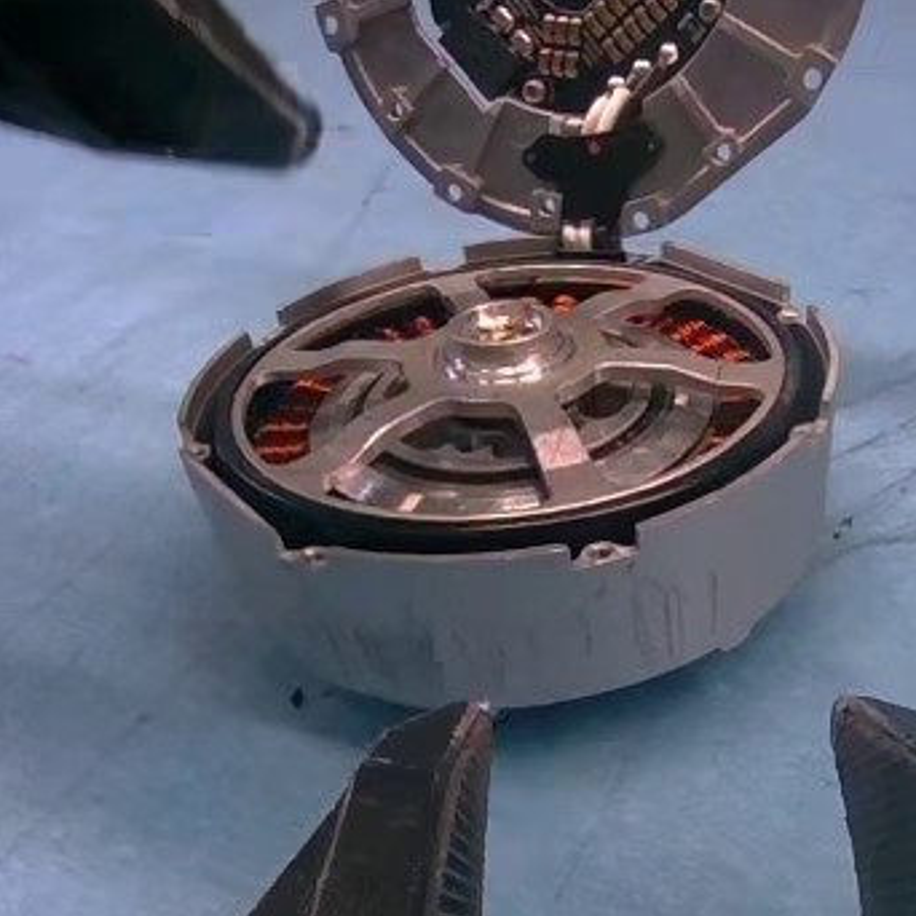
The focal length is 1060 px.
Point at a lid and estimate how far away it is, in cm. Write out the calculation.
Pixel: (569, 95)
Opposite edges: (368, 105), (810, 105)
Apparent size = 810 - 368 = 442 px
Physical size ~ 7.6 cm
Distance = focal length * physical size / apparent size = 1060 * 7.6 / 442 = 18.2 cm
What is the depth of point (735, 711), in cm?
14.5
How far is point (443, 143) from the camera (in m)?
0.186
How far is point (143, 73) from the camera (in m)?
0.100
